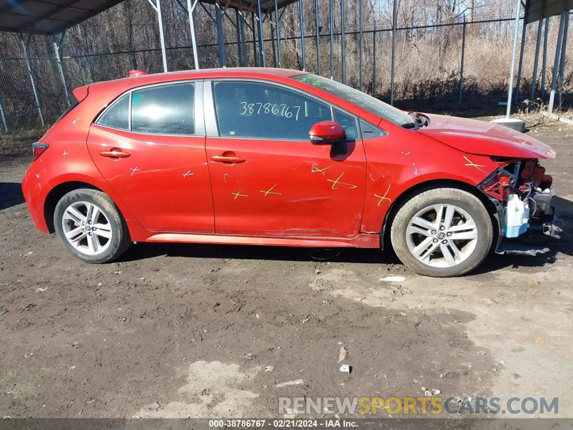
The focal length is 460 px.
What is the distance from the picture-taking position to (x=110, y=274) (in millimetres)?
4488

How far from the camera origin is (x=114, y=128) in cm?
430

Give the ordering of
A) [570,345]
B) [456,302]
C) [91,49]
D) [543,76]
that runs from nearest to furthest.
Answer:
[570,345]
[456,302]
[543,76]
[91,49]

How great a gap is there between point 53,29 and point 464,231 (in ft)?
54.8

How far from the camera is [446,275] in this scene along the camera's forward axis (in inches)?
153

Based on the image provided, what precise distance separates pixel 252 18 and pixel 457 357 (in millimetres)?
16791

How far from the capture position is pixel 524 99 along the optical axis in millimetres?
13992

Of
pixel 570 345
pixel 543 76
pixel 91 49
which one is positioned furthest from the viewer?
pixel 91 49

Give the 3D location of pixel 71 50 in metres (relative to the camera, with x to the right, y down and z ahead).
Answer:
(-9.87, -7.53, 20.98)

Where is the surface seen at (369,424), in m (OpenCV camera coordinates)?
(0.44, 1.12, 2.45)

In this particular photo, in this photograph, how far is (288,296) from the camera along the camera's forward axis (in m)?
3.81

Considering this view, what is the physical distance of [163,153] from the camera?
412cm

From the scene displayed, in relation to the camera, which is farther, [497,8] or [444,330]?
[497,8]

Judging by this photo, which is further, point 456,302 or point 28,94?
point 28,94

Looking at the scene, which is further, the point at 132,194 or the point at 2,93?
the point at 2,93

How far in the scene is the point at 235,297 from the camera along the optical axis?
152 inches

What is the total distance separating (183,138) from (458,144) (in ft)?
7.70

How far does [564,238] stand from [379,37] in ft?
59.7

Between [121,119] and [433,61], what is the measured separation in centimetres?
1682

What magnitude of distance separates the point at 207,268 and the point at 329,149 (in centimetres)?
169

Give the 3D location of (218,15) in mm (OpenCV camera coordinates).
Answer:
(-1950, -5720, 13148)

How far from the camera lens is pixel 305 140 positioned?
3.87 metres

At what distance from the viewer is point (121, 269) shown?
15.0 feet
